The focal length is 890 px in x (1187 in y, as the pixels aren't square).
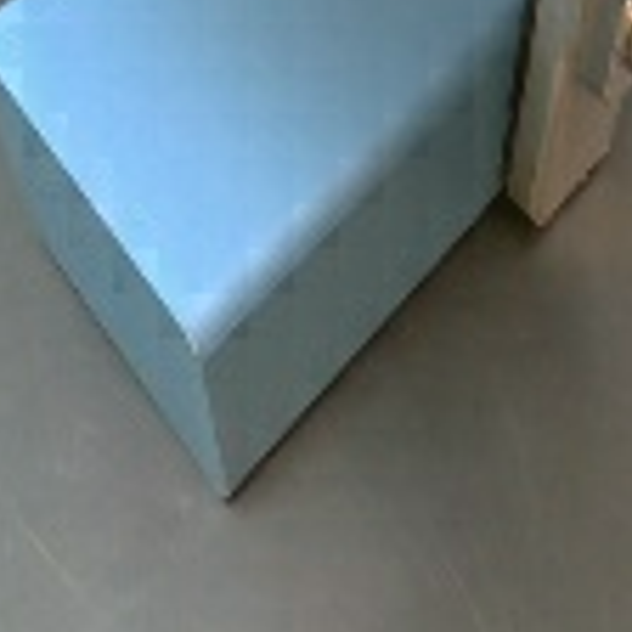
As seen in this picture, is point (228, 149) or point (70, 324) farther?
point (70, 324)

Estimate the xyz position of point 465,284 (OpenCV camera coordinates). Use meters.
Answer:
(0.023, -0.004, 0.132)

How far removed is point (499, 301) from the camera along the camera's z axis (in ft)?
0.428

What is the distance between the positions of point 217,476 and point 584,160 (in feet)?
0.212

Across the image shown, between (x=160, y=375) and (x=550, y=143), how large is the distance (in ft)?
0.197

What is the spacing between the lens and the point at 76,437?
0.126m

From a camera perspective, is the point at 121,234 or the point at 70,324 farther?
the point at 70,324

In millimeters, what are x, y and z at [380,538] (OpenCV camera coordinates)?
(9, 21, 116)

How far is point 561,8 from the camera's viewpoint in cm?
11.0

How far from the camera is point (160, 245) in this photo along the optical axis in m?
0.106

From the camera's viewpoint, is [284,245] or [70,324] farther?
[70,324]

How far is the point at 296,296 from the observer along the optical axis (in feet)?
0.365

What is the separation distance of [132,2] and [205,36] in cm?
1.2

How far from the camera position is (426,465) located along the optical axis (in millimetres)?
120

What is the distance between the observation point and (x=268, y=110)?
0.114 meters

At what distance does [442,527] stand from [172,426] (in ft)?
0.126

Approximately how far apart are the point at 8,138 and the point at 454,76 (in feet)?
0.212

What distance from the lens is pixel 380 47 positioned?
117mm

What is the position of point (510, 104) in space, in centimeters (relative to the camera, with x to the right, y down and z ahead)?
(2.9, -2.4, 13.0)

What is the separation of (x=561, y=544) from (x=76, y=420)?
0.067 meters

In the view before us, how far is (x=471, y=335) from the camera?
5.05 inches
